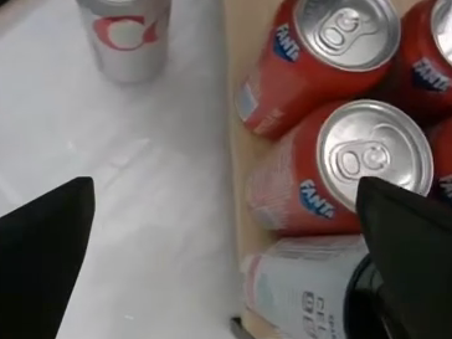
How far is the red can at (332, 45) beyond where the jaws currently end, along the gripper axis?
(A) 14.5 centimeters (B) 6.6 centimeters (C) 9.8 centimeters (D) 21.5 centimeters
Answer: (C) 9.8 centimeters
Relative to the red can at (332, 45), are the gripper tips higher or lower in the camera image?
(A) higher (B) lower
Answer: (B) lower
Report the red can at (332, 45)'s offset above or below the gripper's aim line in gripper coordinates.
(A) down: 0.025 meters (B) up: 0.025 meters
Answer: (B) up: 0.025 meters
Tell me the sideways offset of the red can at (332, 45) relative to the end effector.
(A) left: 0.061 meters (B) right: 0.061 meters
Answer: (B) right: 0.061 meters
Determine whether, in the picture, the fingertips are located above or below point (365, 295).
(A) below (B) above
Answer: (B) above
